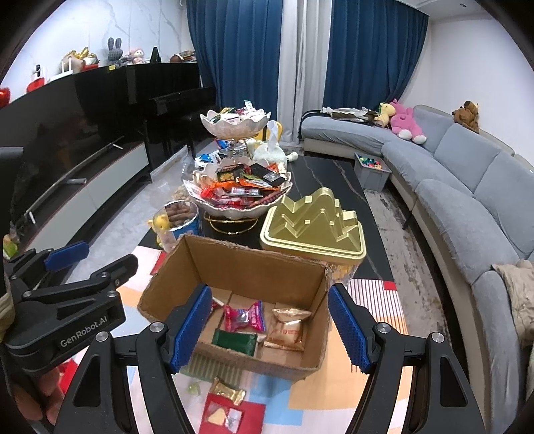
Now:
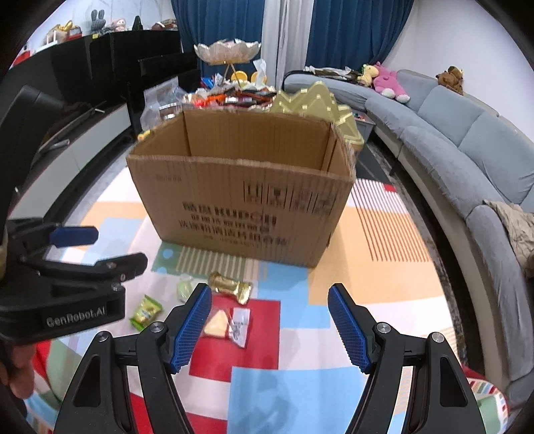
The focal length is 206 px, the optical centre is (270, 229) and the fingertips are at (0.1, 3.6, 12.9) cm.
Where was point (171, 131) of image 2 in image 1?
[175, 257]
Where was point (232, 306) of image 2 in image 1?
[229, 406]
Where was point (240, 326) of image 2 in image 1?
[234, 421]
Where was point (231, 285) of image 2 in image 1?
[229, 391]
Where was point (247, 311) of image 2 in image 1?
[240, 412]
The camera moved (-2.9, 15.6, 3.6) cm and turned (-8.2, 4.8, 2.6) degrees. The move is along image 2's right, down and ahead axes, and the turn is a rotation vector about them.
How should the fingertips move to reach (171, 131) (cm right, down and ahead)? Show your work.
Match in image 1: (175, 257)
Lens distortion: too large to triangulate
Estimated depth ≈ 24.6 cm
Right of the camera ≈ -14.1 cm
Down from the camera ≈ -14.1 cm
Offset = (right, down, depth) - fingertips = (-14.1, -14.1, 24.6) - (0.1, 3.6, 12.9) = (-14.2, -17.7, 11.7) cm
Is that point where the fingertips would close? no
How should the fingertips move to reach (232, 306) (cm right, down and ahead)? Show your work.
Match in image 1: (229, 406)
Lens distortion: too large to triangulate
Estimated depth ≈ 23.1 cm
Right of the camera ≈ -4.5 cm
Down from the camera ≈ 9.1 cm
Offset = (right, down, depth) - fingertips = (-4.5, 9.1, 23.1) - (0.1, 3.6, 12.9) = (-4.6, 5.5, 10.2) cm
Is that point where the fingertips would close? no
